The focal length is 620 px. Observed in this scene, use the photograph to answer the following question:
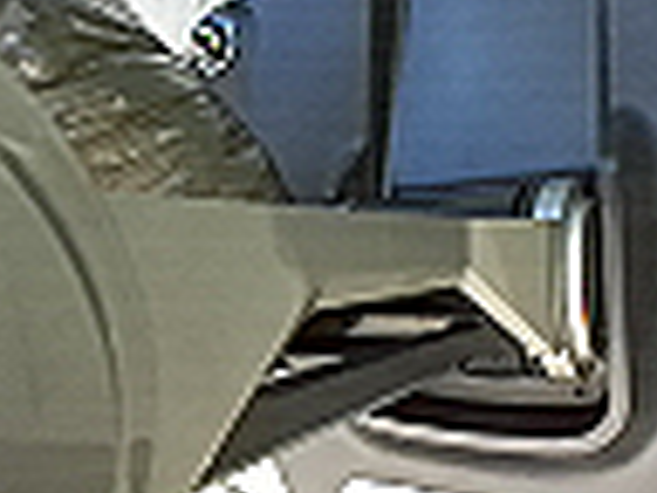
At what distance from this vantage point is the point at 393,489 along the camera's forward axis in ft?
1.596

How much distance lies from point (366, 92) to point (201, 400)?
0.419 m

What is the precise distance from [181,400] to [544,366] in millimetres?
283

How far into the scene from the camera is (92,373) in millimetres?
109

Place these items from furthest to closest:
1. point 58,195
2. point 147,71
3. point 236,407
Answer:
1. point 147,71
2. point 236,407
3. point 58,195

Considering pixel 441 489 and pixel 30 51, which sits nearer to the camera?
pixel 30 51

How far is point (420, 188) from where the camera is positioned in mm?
471

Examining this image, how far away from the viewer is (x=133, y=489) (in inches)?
4.70

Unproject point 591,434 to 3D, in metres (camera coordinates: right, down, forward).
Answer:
(0.162, 0.116, 0.370)

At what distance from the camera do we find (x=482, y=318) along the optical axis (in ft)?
0.939

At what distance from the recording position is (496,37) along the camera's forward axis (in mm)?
439

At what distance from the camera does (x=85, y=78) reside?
0.980ft

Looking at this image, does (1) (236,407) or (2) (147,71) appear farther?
(2) (147,71)

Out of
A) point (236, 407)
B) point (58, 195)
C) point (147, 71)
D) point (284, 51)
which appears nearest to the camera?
point (58, 195)

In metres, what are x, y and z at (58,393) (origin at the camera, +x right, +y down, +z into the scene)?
(-0.044, 0.024, 0.103)

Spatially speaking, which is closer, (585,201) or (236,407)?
(236,407)

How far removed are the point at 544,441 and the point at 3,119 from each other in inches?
14.48

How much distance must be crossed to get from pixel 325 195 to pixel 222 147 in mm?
220

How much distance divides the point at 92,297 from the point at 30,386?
0.019 m

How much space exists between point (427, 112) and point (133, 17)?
0.775 feet

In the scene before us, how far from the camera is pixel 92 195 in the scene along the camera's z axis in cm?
11.9

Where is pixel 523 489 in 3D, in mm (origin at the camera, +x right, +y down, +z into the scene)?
(134, 167, 414)

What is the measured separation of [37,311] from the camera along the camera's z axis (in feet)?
0.332
